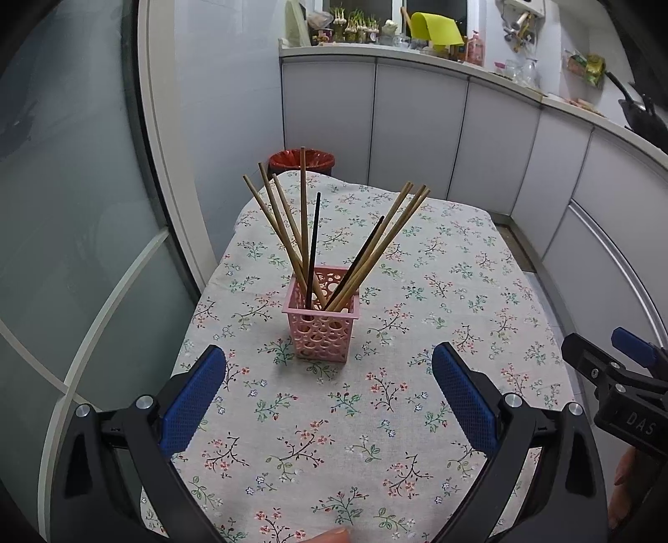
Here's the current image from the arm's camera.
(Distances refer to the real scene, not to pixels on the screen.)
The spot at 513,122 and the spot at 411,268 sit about 102.5 cm from each other.
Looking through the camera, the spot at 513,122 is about 78.4 cm away.
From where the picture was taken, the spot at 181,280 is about 37.1 cm away.
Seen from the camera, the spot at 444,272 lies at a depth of 44.1 cm.
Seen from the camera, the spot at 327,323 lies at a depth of 26.2 cm.
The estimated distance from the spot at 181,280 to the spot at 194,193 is 14.2 cm.
